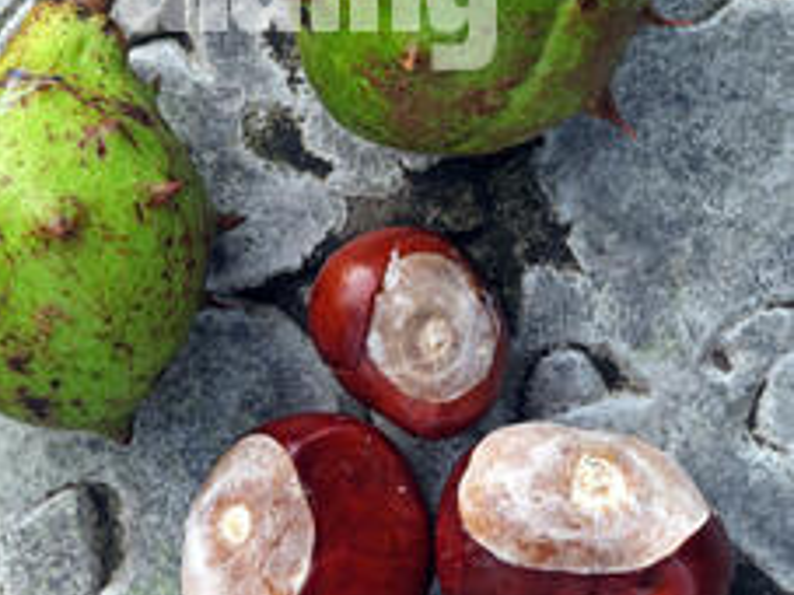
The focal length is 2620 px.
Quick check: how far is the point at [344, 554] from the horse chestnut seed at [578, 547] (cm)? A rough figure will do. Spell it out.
three centimetres
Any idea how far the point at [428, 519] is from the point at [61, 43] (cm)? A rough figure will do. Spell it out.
eight centimetres
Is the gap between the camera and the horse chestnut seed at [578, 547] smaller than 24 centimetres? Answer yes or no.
no
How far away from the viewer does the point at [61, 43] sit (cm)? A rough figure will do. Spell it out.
thirty centimetres
